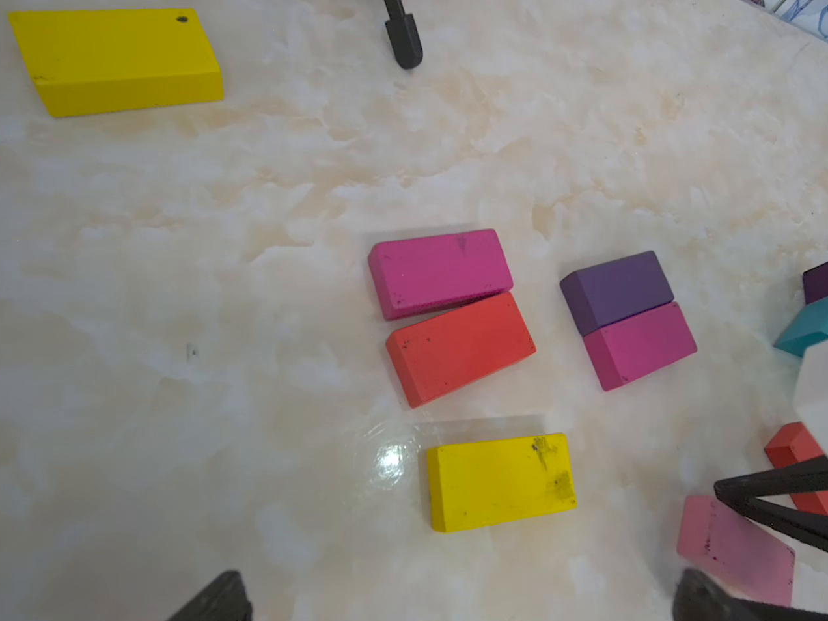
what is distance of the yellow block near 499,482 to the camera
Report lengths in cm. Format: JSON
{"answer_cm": 17.4}

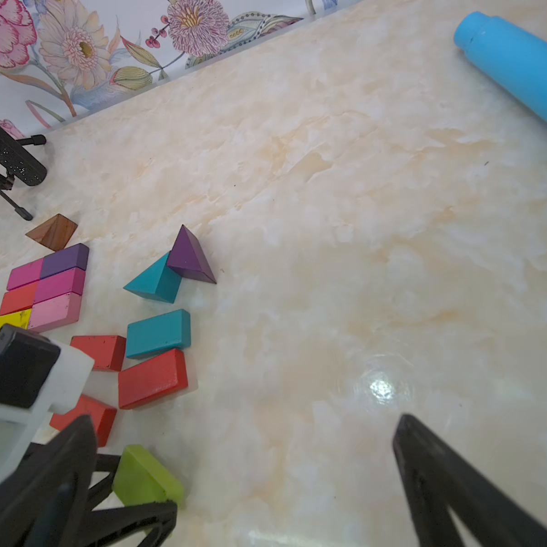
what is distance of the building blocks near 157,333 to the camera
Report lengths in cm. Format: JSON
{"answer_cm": 27.5}

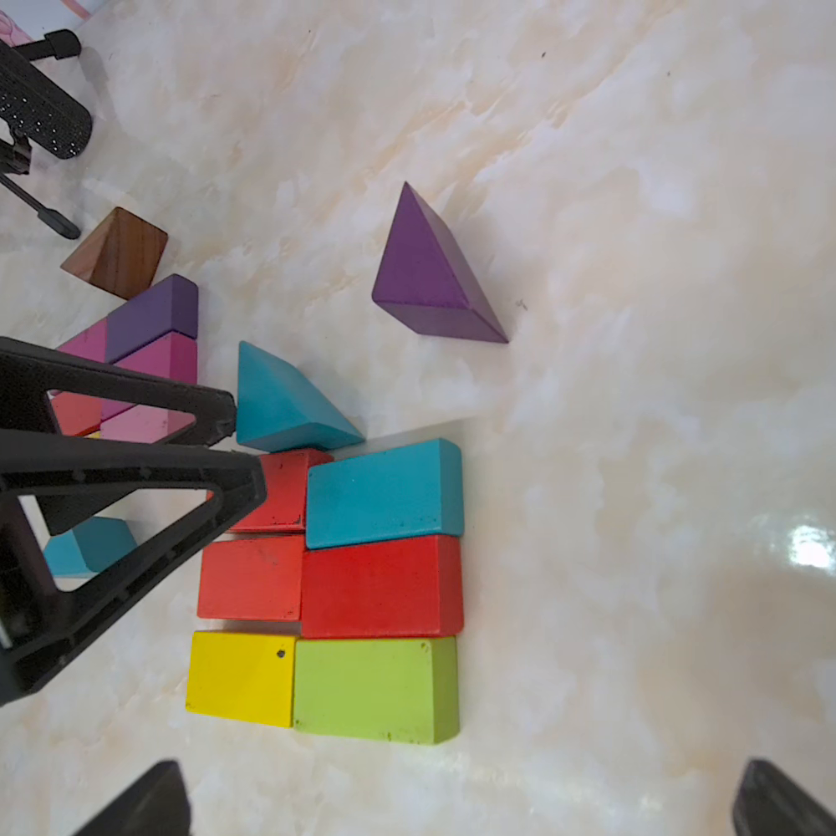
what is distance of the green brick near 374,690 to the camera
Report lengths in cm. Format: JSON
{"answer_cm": 18.5}

